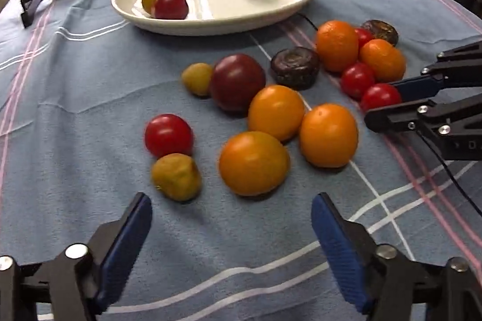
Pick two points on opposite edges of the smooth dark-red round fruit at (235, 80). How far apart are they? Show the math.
Actual size: about 4.0 cm
Edges: (218, 105), (252, 58)
Size in pixels = sqrt((252 - 218)^2 + (105 - 58)^2) = 58 px
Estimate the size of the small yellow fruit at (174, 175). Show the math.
Actual size: about 2.8 cm
Edges: (165, 156), (187, 200)
Size in pixels = sqrt((187 - 165)^2 + (200 - 156)^2) = 49 px
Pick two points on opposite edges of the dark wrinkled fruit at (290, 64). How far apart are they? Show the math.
Actual size: about 3.9 cm
Edges: (272, 59), (318, 73)
Size in pixels = sqrt((318 - 272)^2 + (73 - 59)^2) = 48 px
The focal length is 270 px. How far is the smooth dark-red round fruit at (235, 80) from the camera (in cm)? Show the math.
Depth = focal length * actual size / size in pixels = 270 * 4.0 / 58 = 18.6 cm
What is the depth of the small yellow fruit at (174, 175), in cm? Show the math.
Depth = focal length * actual size / size in pixels = 270 * 2.8 / 49 = 15.4 cm
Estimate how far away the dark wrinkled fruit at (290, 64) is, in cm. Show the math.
Depth = focal length * actual size / size in pixels = 270 * 3.9 / 48 = 21.9 cm
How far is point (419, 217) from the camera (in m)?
0.134
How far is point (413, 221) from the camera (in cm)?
13.3
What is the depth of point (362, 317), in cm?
10.1
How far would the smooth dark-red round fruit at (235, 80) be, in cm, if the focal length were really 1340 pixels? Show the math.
Depth = focal length * actual size / size in pixels = 1340 * 4.0 / 58 = 92.4 cm
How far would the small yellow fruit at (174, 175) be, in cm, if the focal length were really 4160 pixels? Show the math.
Depth = focal length * actual size / size in pixels = 4160 * 2.8 / 49 = 237.7 cm
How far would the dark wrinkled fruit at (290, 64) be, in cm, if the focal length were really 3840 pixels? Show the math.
Depth = focal length * actual size / size in pixels = 3840 * 3.9 / 48 = 312.0 cm
